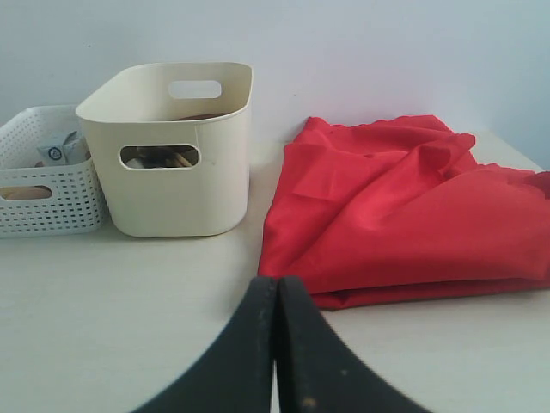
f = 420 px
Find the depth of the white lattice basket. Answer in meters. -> The z-distance from the camera to the white lattice basket is 0.456 meters.
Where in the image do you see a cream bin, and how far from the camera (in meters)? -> <173, 156>, 0.494 meters
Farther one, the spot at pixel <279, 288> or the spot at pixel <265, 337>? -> Between the spot at pixel <279, 288> and the spot at pixel <265, 337>, the more distant from the lens is the spot at pixel <279, 288>.
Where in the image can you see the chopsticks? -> The camera can't see the chopsticks from here.
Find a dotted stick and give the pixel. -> I'd need a view that shows the dotted stick, and this one doesn't.
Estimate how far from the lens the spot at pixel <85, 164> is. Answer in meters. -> The spot at pixel <85, 164> has a depth from the camera of 0.454 meters.
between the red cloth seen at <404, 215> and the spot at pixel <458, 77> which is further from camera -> Of the red cloth seen at <404, 215> and the spot at pixel <458, 77>, the one with the larger depth is the spot at pixel <458, 77>.
